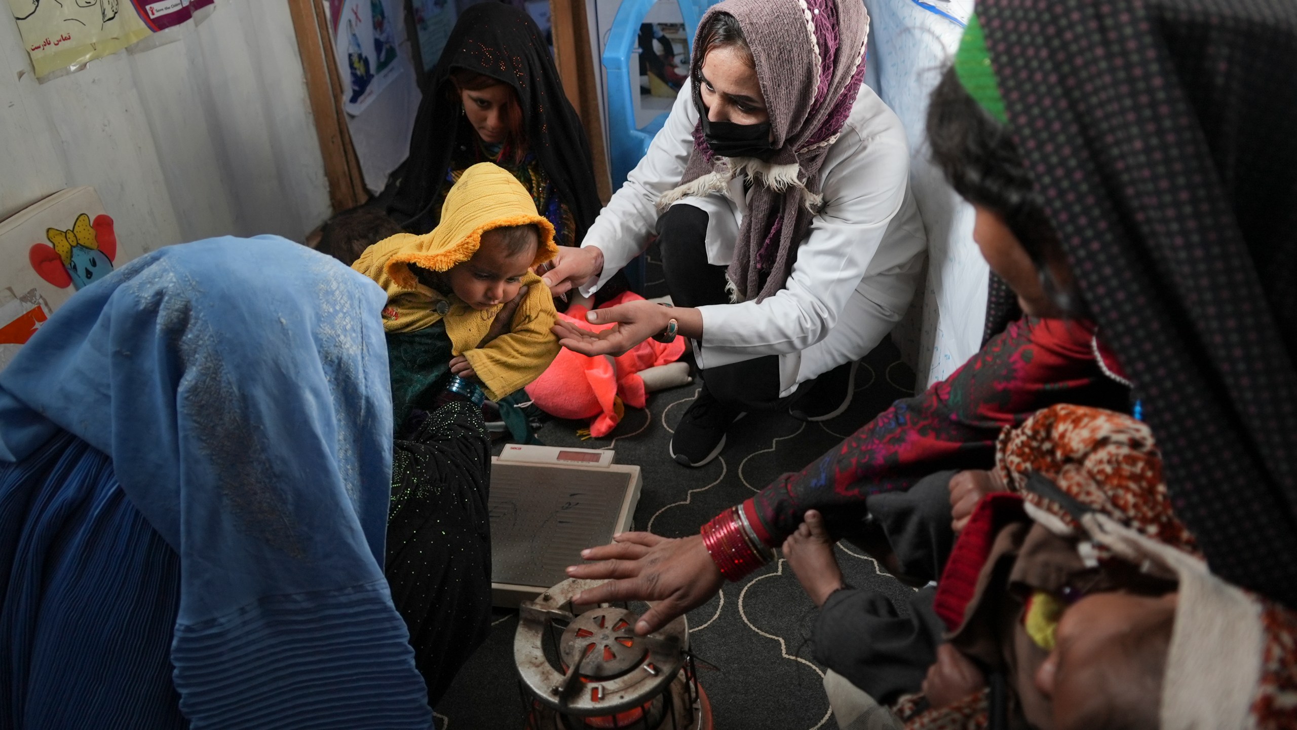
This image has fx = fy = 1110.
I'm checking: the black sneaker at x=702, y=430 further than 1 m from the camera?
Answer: yes
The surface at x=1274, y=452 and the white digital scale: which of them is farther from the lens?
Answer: the white digital scale
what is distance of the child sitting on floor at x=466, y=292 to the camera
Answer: 1.79 m
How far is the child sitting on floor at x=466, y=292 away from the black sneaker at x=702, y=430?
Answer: 0.62 m
